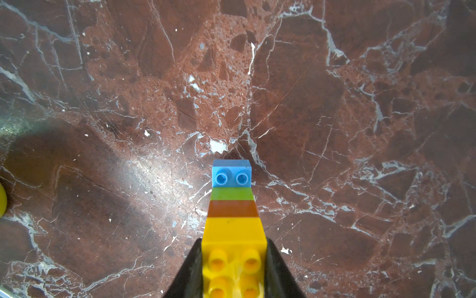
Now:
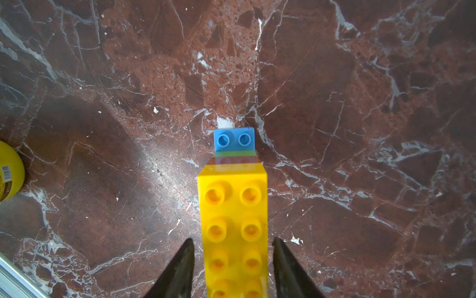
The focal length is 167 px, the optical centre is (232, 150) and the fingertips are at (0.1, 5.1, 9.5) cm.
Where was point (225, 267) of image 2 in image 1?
out of view
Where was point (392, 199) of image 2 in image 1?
[372, 211]
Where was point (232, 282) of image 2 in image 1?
out of view
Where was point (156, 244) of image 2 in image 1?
[152, 261]
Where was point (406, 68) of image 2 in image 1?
[390, 94]
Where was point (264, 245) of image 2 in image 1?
out of view
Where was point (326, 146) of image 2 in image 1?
[315, 166]
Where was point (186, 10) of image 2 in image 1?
[175, 31]
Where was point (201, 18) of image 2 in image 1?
[192, 40]
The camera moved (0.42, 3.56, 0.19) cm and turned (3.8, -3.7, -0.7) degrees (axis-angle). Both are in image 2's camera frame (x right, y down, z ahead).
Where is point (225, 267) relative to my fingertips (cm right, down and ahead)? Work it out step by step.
Same point in image 1: out of view, so can't triangulate
Estimated depth ≈ 8.0 cm
Right of the camera ≈ -0.3 cm
Down from the camera ≈ 5.2 cm
Offset = (right, down, depth) - fingertips = (-0.3, 5.2, 8.0) - (0.1, 5.1, 9.5) = (-0.4, 0.1, -1.5) cm
Between the fingers? yes
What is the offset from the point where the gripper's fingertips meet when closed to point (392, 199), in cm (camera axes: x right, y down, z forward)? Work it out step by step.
Same point in image 1: (372, 211)
Lens distortion: small
Corrected for the turn = (372, 211) rotated by (-3.8, 3.7, 0.7) degrees = (395, 230)
Shift in y = 230 - 199 = 31 px
Pixels from centre = 230 - 150 = 80 px
Depth = (focal length × move down - pixels from centre × move ahead) / shift = (167 × 3.56 - 80 × 0.19) / 31 = (594.52 - 15.2) / 31 = 579.32 / 31 = 18.7 cm
Right of the camera ≈ 17.9 cm
Down from the camera ≈ 5.1 cm
Offset = (right, down, depth) - fingertips = (17.9, 5.1, 18.7) - (0.1, 5.1, 9.5) = (17.8, 0.0, 9.2) cm
Between the fingers? no
